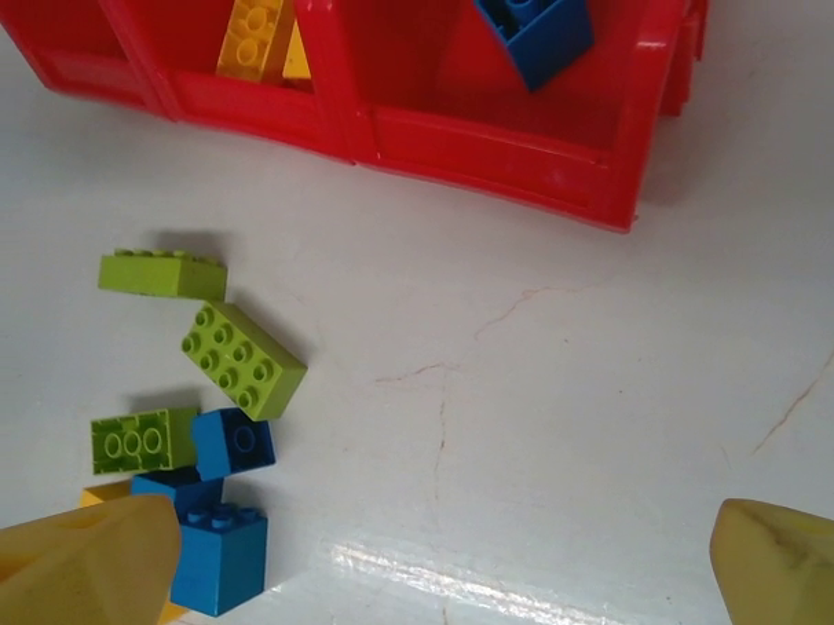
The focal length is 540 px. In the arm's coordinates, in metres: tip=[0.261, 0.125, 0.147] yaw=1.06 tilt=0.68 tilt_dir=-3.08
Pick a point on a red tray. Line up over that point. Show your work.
Red tray: pixel (417, 92)
Going straight down, the gripper lands at: (577, 443)
Offset right in the picture: about -0.063 m
Offset up in the picture: about 0.150 m
Picture right, in the arm's axes = (cos(yaw), sin(yaw)) = (cos(1.06), sin(1.06)) = (0.489, 0.872)
Picture up, in the arm's axes = (-sin(yaw), cos(yaw)) = (-0.872, 0.489)
Move = offset right * picture right + offset up * picture up = -0.063 * (0.489, 0.872) + 0.150 * (-0.872, 0.489) = (-0.162, 0.018) m
Goal = tip + move = (0.261, 0.125) + (-0.162, 0.018) = (0.099, 0.143) m
Length of the move = sqrt((-0.162)^2 + 0.018^2) = 0.163 m
Lined up before moving (within 0.02 m)? 0.163 >= 0.02, so no
